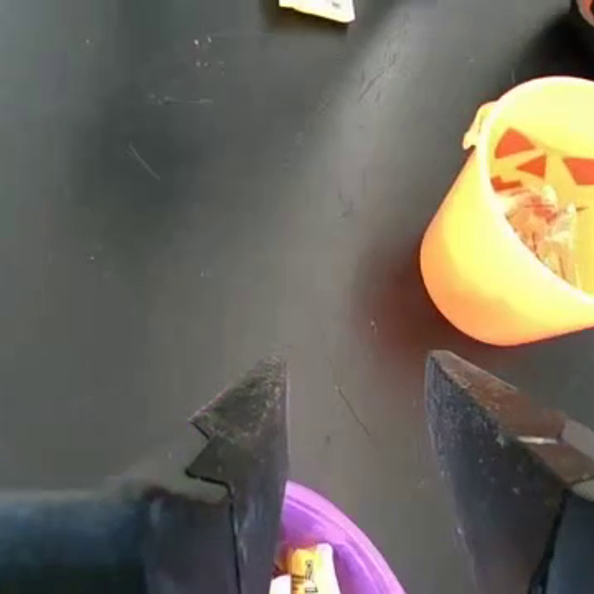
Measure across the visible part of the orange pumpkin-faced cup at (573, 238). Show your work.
Actual span ≈ 13.9 cm
Opposite edges: (543, 78), (590, 326)
Span in the image = √((590 - 543)² + (326 - 78)²) = 252 px
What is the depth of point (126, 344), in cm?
30.9
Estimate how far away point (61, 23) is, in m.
0.377
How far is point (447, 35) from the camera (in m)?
0.461
